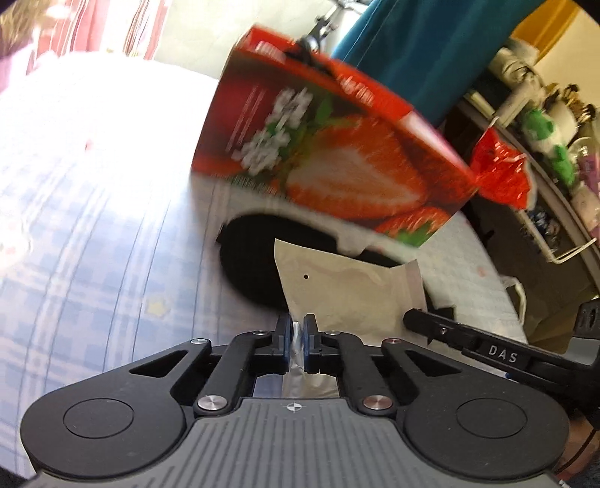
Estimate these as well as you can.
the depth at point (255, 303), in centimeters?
19.7 cm
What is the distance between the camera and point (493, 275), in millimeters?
490 mm
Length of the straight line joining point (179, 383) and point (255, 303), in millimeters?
131 mm
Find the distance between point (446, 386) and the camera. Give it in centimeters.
6.0 cm
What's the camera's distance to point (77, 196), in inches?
6.6 in
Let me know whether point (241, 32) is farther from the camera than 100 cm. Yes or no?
yes
